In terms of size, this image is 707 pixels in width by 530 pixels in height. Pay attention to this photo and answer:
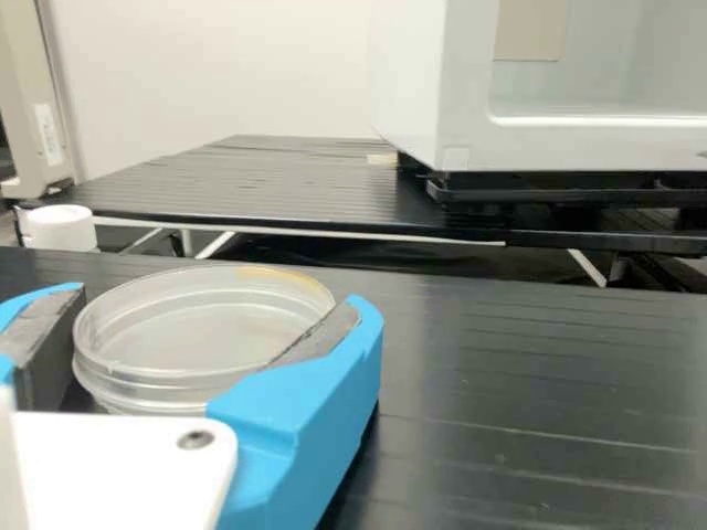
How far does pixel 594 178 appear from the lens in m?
0.35

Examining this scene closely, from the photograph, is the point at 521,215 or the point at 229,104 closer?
the point at 521,215

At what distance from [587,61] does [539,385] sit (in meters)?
0.50

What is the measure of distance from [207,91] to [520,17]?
70.5cm

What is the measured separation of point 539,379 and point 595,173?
9.25 inches

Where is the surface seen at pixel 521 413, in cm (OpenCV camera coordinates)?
(5.1, 4.5, 15.1)

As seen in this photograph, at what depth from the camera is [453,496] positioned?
4.77 inches

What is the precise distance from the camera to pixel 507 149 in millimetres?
339

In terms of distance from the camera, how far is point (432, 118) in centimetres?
34.1

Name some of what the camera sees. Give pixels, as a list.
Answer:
- dish (198, 327)

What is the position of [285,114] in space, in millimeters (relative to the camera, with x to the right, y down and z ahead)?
(-140, -310, 1029)

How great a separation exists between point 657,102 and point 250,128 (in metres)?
0.76

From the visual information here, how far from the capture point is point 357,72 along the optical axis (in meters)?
0.98

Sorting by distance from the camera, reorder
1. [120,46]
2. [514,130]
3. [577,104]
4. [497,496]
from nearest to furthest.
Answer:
1. [497,496]
2. [514,130]
3. [577,104]
4. [120,46]

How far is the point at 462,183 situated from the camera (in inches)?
13.61

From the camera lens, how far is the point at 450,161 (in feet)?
1.11

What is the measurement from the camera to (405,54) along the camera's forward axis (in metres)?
0.41

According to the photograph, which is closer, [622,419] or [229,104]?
[622,419]
